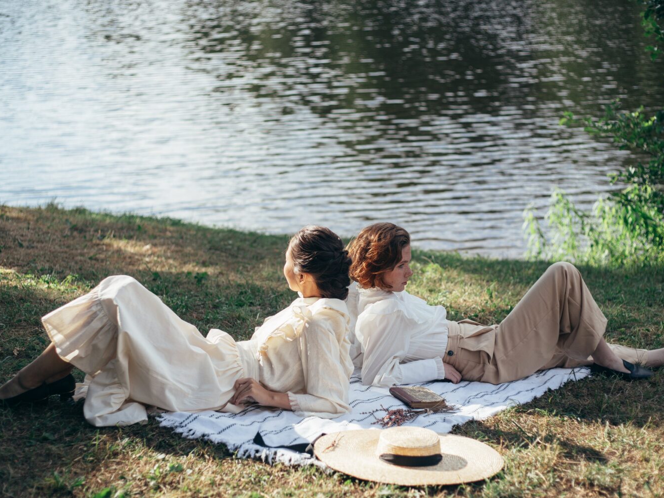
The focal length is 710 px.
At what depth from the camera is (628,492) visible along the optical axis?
11.1 feet

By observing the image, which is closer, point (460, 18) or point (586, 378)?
point (586, 378)

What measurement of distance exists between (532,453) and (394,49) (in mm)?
26022

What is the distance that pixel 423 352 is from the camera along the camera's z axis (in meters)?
4.78

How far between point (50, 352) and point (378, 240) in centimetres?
202

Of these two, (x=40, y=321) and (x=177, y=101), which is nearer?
(x=40, y=321)

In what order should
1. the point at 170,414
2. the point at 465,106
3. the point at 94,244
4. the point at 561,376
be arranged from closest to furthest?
the point at 170,414 < the point at 561,376 < the point at 94,244 < the point at 465,106

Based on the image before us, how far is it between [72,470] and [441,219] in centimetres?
972

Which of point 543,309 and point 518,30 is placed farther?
point 518,30

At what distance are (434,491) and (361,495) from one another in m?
0.35

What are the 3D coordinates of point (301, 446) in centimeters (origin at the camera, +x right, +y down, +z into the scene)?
(-16, 104, 377)

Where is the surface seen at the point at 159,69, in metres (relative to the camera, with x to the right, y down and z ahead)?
(-6.28, -6.54, 26.04)

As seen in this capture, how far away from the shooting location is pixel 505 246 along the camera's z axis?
11357 millimetres

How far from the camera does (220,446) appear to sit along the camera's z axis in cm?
383

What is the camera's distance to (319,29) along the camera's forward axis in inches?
1308

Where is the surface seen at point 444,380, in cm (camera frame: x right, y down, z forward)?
(76, 89, 481)

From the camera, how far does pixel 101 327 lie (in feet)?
12.2

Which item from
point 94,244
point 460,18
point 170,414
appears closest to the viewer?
point 170,414

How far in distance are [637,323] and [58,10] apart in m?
40.8

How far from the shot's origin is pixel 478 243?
37.7 ft

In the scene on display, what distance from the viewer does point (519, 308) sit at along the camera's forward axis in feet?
15.6

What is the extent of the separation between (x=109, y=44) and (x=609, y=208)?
26239mm

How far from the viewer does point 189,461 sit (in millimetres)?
3642
